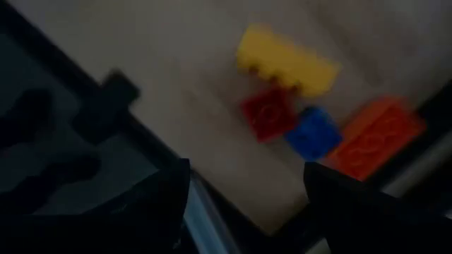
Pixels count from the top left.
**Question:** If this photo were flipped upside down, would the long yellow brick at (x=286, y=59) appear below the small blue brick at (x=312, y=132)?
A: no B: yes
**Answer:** B

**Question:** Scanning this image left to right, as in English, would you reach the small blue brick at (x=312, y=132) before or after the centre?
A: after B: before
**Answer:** A

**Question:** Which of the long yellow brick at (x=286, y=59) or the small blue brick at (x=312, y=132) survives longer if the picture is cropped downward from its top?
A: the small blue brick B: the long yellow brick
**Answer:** A

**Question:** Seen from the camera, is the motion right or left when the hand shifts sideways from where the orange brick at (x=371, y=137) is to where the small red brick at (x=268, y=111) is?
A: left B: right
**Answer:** A

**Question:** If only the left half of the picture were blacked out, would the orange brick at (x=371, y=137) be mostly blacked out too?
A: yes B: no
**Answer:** B

